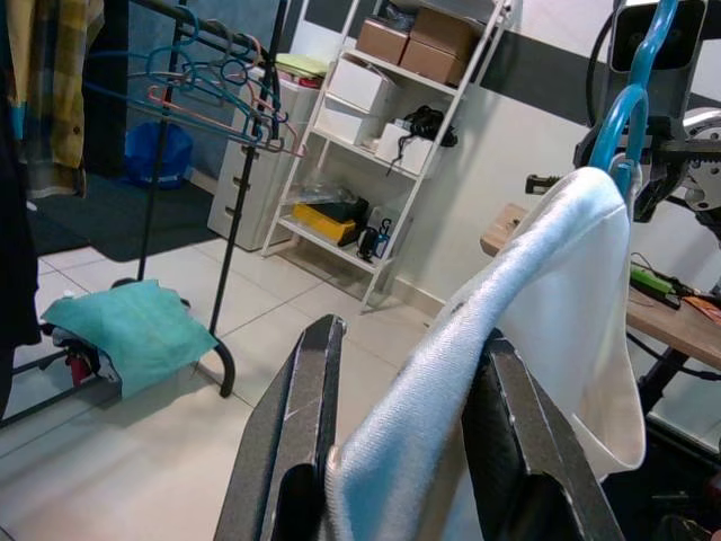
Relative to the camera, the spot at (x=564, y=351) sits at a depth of 11.4 centimeters.
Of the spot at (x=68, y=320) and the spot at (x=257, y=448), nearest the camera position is the spot at (x=257, y=448).
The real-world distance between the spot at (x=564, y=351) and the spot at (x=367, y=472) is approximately 7.0 centimeters.
